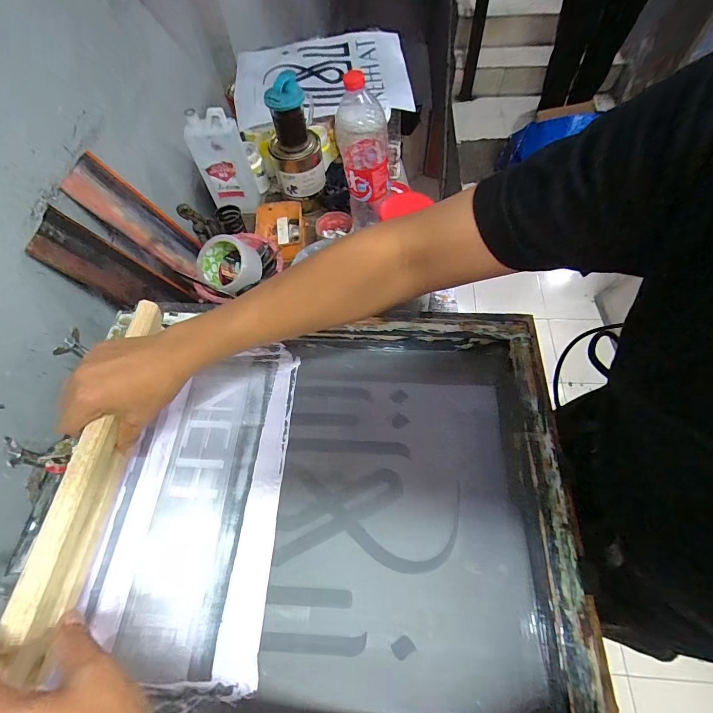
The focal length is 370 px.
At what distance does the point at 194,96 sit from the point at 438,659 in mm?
1208

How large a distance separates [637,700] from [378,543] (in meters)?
1.363

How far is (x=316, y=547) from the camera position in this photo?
397mm

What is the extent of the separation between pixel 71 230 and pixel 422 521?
0.639 meters

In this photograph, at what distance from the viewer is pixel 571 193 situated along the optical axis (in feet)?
0.776

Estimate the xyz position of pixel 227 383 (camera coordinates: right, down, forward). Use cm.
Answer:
(-17.2, 3.6, 49.1)

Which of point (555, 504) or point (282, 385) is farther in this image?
point (282, 385)

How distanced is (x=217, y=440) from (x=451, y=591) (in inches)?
12.29

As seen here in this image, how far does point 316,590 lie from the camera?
0.377 metres

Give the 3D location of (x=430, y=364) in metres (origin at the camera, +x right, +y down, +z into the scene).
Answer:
(0.100, 0.011, 0.495)

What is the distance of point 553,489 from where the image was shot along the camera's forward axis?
381mm

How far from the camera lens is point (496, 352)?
0.473 meters

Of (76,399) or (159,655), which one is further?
(159,655)

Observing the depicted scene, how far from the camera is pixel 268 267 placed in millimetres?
643

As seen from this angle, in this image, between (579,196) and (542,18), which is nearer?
(579,196)

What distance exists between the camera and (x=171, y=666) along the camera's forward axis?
35.0 cm

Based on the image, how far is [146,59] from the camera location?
0.793 m

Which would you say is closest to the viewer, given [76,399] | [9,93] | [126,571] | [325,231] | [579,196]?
[579,196]

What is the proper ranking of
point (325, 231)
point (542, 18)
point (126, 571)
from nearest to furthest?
point (126, 571), point (325, 231), point (542, 18)

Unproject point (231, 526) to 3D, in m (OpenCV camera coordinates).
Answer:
(-0.139, 0.189, 0.408)

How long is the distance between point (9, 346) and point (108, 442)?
274 mm

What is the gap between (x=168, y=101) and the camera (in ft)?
2.842

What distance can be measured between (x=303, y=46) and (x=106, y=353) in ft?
3.203
